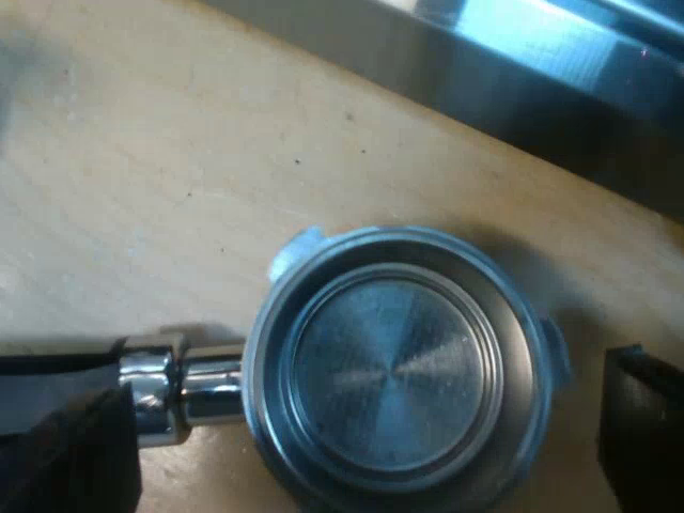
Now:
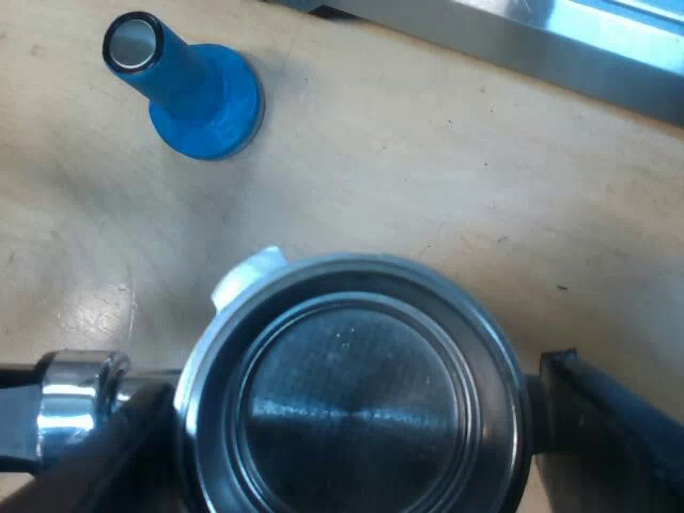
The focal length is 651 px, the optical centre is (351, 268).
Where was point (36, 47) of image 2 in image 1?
out of view
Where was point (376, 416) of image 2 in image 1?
moved
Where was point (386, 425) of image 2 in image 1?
moved
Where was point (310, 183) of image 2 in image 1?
[63, 244]
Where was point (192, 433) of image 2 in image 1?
moved
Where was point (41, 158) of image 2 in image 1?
out of view
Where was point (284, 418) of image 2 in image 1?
moved
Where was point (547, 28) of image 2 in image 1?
[457, 29]
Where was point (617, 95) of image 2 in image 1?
[559, 151]
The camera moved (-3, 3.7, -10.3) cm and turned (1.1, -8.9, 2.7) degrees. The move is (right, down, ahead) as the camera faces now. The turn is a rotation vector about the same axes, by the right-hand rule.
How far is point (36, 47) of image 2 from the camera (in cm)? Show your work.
Same point in image 1: out of view, so can't triangulate
Depth by eye ~ 31.9 cm
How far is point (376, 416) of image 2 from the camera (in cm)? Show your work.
Same point in image 1: it moved, so can't triangulate
Depth by eye ~ 11.6 cm
